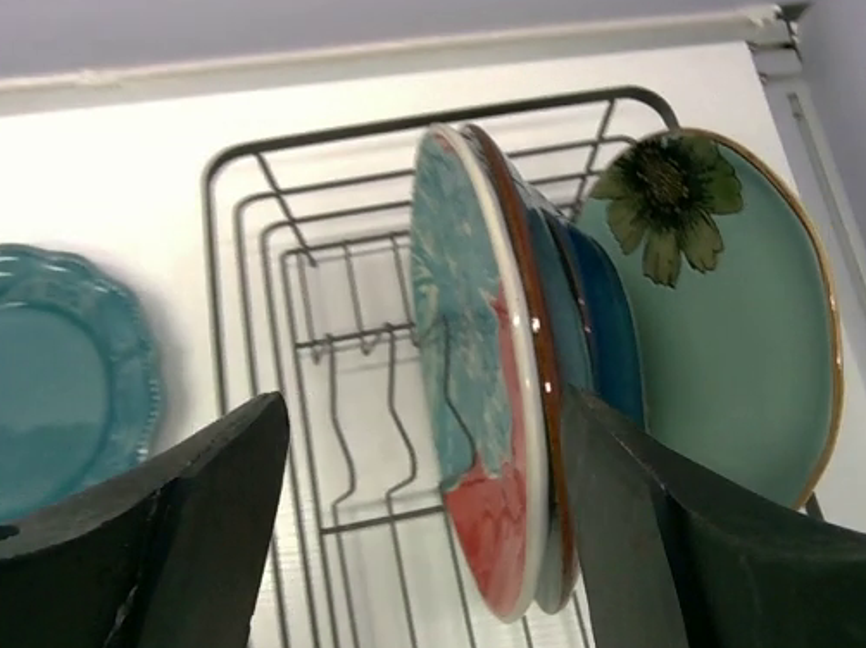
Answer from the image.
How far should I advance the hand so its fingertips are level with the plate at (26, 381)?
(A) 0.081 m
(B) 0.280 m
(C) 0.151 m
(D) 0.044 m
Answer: C
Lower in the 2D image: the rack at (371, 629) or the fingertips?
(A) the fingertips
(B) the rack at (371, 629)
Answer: B
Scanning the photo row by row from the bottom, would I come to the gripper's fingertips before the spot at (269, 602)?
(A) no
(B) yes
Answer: A
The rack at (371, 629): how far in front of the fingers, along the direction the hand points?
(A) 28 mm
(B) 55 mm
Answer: A
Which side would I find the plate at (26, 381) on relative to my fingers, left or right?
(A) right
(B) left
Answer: B
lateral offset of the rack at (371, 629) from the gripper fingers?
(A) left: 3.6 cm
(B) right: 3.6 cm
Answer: A
